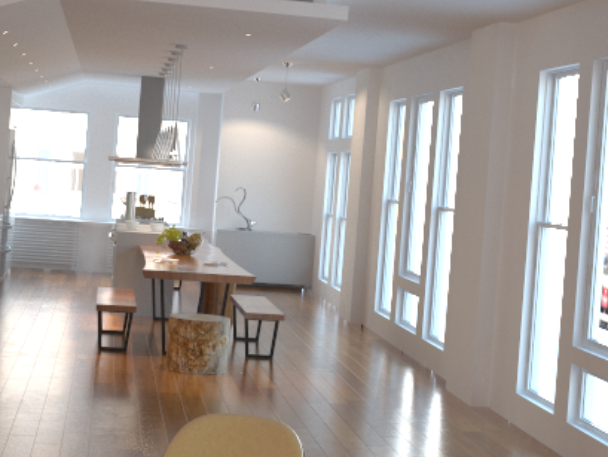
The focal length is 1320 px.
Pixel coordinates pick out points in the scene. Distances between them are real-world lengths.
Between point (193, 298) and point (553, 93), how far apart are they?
755 cm

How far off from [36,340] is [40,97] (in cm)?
734

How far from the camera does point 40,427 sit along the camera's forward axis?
7.54 m

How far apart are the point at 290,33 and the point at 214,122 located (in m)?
8.76

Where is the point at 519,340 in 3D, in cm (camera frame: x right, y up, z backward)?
(142, -73, -870)

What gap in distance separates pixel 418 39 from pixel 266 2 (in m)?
2.81

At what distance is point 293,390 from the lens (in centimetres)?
942

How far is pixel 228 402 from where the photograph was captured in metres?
8.76

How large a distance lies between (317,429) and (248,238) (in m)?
9.31

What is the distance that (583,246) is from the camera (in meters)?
7.69

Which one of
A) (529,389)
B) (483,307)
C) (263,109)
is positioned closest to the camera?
(529,389)

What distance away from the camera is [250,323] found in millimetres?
13275

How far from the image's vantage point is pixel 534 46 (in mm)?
8759

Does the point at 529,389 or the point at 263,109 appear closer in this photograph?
the point at 529,389

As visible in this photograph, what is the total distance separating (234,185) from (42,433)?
34.1ft

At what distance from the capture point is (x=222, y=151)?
17.6m

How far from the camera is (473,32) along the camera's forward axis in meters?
9.83

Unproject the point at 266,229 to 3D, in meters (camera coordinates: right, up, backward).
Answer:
(-0.50, -0.02, -17.73)

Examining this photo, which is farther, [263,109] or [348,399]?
[263,109]

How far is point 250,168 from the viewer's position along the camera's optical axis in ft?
57.9

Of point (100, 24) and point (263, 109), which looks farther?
point (263, 109)

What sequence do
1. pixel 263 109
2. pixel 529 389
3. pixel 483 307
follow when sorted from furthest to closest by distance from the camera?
pixel 263 109 > pixel 483 307 > pixel 529 389

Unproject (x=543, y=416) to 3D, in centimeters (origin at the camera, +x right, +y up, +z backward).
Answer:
(148, -115, -815)
